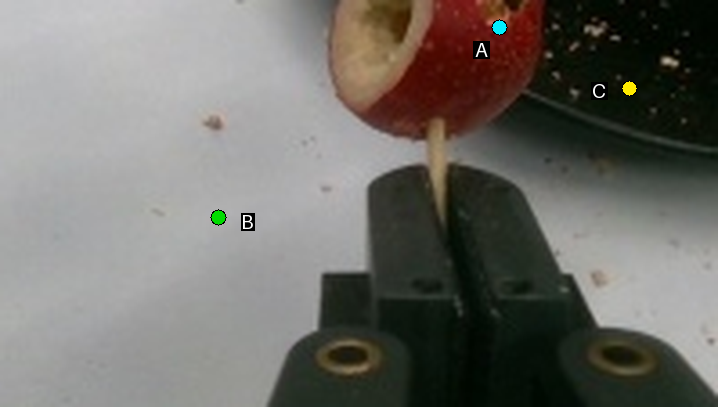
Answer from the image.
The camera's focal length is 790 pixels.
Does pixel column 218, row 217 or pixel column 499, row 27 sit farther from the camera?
Pixel column 218, row 217 is further away.
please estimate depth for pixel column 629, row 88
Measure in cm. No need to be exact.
Around 20 cm.
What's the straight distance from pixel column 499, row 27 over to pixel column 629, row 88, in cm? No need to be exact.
The distance is about 13 cm.
